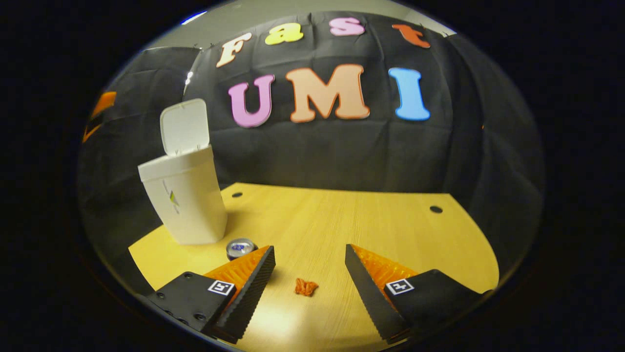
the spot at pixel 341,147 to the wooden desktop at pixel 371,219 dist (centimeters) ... 38.2
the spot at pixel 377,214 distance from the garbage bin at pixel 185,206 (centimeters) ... 57.7
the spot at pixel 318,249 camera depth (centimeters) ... 37.0
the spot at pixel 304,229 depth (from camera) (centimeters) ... 46.0
